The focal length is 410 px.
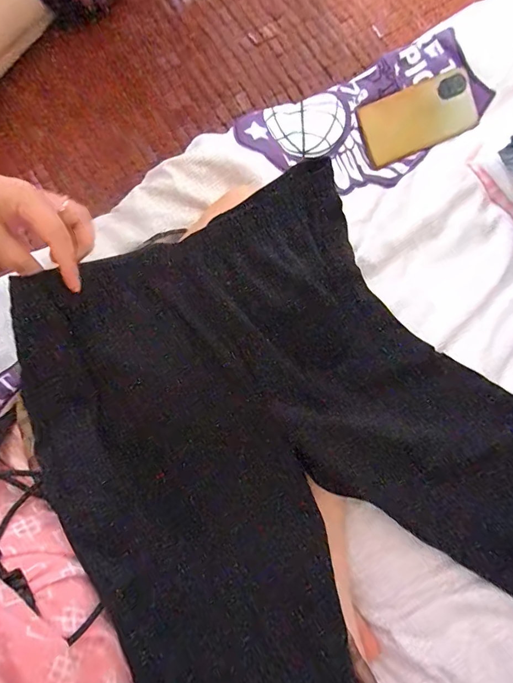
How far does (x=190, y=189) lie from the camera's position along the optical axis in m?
0.464

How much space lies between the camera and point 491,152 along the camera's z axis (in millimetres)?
501

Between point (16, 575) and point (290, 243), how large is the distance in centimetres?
35.9

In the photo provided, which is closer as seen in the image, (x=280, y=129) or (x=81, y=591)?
(x=81, y=591)

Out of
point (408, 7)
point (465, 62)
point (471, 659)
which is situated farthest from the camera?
point (408, 7)

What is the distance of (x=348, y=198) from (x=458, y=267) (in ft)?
0.519

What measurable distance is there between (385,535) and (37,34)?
0.764 meters

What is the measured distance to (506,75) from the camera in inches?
20.10

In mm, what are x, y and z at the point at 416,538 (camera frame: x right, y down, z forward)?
(174, 214, 447)

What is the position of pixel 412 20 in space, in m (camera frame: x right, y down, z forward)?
(0.225, -0.464, 0.590)

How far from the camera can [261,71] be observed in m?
0.577

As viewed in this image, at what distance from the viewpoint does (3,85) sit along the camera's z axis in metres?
0.558

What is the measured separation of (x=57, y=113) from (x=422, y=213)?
502 millimetres

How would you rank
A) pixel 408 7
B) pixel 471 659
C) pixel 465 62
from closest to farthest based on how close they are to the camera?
1. pixel 471 659
2. pixel 465 62
3. pixel 408 7

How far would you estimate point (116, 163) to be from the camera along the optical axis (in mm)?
554

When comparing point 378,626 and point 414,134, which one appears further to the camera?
point 414,134

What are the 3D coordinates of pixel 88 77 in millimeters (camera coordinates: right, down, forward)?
(-229, -362, 563)

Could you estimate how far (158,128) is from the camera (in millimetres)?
566

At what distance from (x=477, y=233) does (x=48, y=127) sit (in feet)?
1.885

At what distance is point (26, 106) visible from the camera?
55.4cm

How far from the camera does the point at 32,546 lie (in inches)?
12.79

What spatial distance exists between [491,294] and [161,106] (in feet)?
1.640
